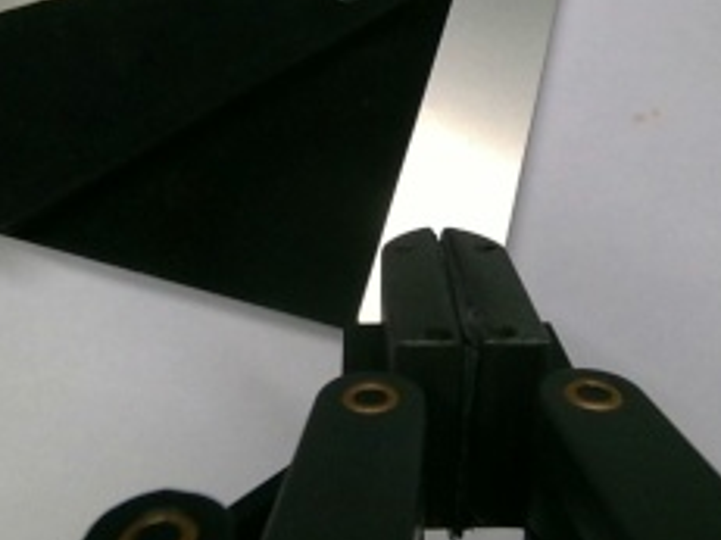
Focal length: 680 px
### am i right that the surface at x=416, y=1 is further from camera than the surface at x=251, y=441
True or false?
true

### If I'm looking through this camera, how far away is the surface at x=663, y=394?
153 millimeters

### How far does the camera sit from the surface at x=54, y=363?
156 millimeters

